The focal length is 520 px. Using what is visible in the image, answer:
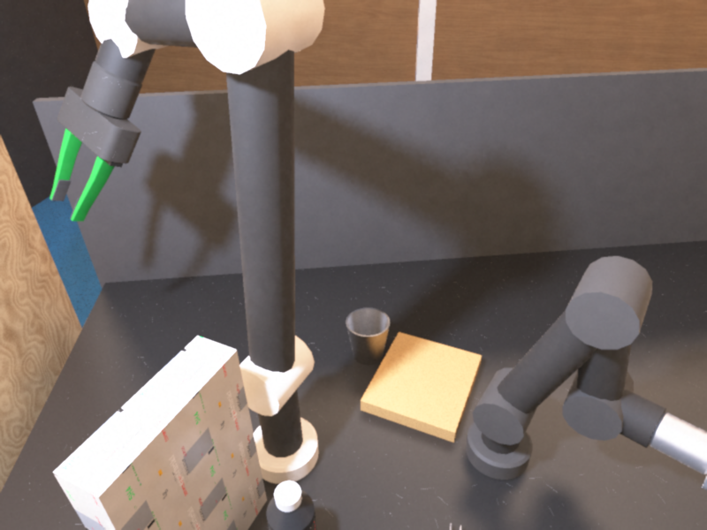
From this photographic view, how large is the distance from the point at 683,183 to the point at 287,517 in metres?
1.08

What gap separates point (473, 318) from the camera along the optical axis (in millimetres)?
1015

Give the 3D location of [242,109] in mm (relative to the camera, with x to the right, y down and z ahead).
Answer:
(-93, -130, 431)

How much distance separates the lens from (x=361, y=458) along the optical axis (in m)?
0.76

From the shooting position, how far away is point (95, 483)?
42.1 centimetres

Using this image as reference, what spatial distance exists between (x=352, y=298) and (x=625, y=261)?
0.61m

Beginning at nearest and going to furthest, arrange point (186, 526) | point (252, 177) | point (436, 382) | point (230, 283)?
point (252, 177), point (186, 526), point (436, 382), point (230, 283)

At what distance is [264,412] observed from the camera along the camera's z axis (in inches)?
25.60

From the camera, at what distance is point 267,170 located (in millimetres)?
462

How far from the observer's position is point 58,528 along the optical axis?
0.68 meters

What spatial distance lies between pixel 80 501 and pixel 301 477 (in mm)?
346

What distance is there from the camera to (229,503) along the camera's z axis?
0.61 meters

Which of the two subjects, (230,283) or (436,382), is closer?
(436,382)

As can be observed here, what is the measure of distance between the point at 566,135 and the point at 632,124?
0.446 ft

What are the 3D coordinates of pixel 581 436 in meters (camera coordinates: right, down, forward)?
(0.346, 0.262, 0.785)

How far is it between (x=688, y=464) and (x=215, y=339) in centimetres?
75.8

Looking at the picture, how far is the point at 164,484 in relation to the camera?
488 mm

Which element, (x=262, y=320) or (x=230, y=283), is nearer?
(x=262, y=320)

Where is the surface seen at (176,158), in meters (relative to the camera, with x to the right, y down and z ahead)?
(-0.341, -0.205, 0.991)

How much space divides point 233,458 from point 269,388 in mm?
88

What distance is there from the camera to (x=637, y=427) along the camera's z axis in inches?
24.09

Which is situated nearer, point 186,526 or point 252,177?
point 252,177

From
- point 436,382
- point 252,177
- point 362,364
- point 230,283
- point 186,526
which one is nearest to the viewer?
point 252,177
